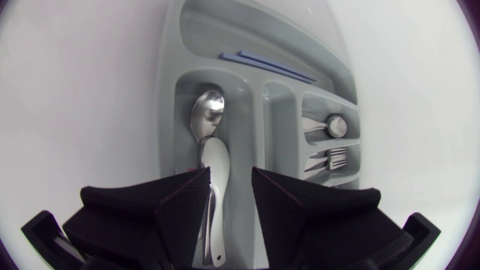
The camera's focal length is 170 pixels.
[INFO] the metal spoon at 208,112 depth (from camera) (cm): 13.0
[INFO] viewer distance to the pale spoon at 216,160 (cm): 13.3
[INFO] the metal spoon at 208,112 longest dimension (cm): 4.0
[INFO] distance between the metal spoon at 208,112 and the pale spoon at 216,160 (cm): 3.9
